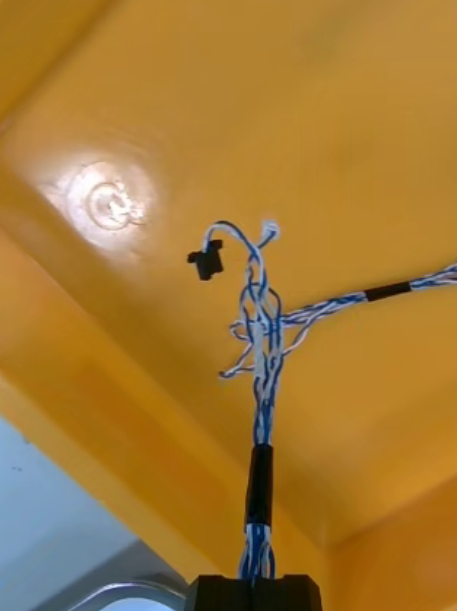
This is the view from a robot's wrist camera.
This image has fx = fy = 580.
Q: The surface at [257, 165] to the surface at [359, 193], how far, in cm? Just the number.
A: 4.4
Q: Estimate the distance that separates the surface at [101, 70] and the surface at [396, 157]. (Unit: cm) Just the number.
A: 12.6
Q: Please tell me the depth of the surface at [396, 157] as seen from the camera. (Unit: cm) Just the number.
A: 23.2
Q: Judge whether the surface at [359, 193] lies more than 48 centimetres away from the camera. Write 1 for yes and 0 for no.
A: 0
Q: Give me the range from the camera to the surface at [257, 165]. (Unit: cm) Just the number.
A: 24.3
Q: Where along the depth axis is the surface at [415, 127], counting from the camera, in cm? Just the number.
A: 22.7
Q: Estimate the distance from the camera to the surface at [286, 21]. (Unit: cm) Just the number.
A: 22.1
